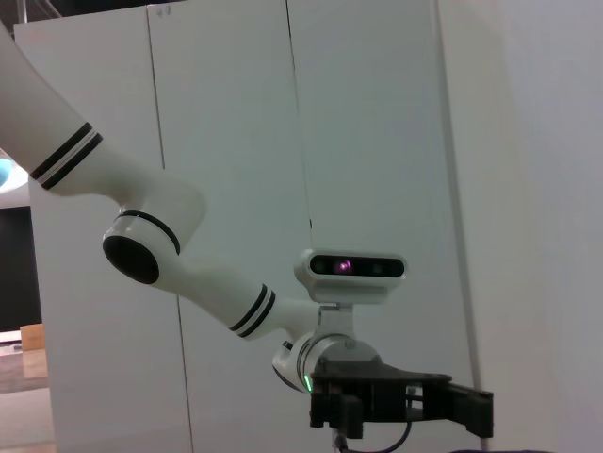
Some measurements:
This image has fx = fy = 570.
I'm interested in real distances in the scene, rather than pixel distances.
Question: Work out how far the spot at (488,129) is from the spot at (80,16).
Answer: Straight line: 3.3 ft.

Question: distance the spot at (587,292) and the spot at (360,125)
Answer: Around 2.3 ft, point to point.

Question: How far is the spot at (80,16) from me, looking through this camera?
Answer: Close to 4.7 ft.

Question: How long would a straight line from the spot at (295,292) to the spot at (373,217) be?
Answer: roughly 0.9 ft

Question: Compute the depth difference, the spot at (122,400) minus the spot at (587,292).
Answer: 1.9 ft.

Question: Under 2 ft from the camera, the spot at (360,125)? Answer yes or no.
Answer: no

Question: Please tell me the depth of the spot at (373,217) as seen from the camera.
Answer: 4.6 ft, roughly.

